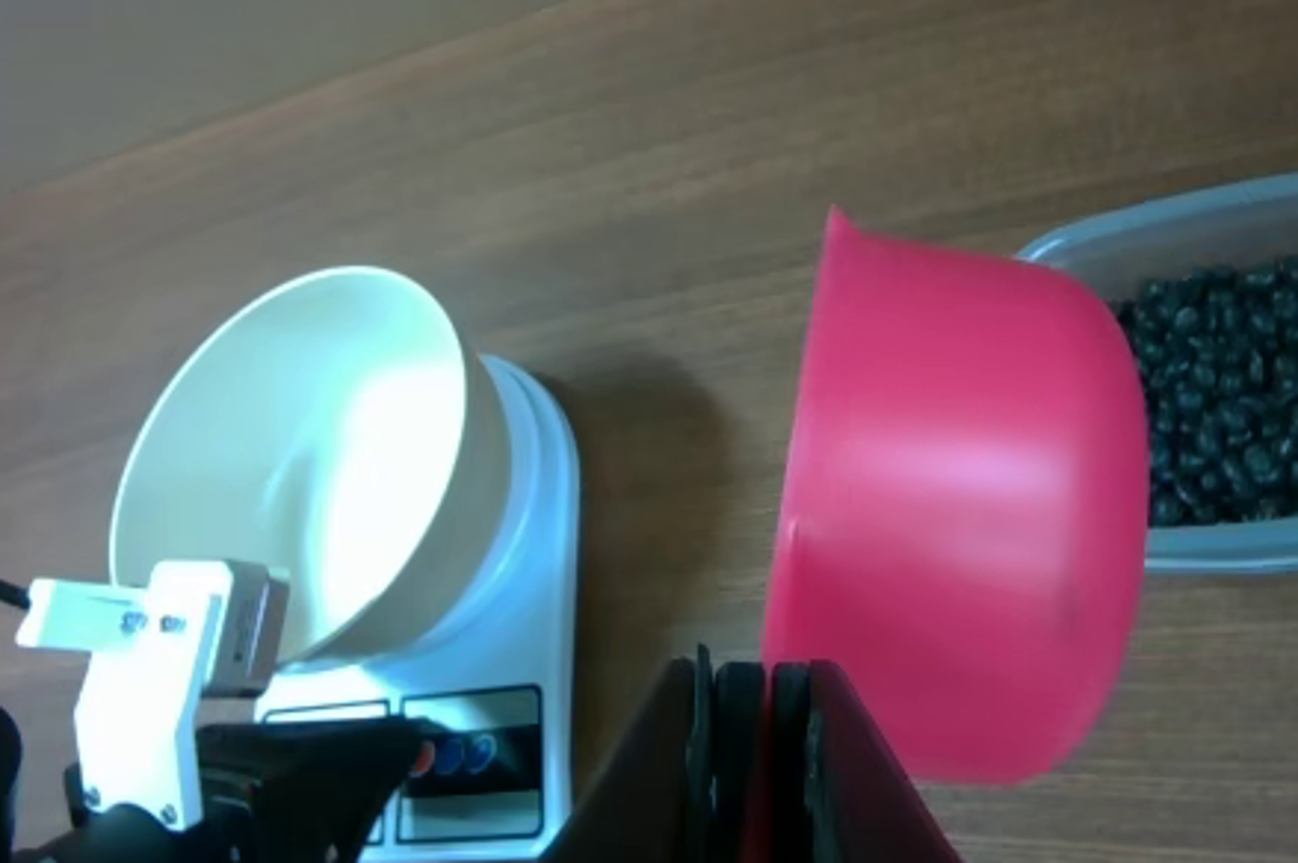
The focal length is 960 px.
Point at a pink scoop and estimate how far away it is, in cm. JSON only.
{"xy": [959, 536], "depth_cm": 11.1}
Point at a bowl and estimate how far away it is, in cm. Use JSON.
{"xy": [294, 465], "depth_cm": 43.6}
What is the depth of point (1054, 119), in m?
0.432
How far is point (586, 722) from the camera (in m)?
0.386
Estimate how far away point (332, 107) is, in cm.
62.6
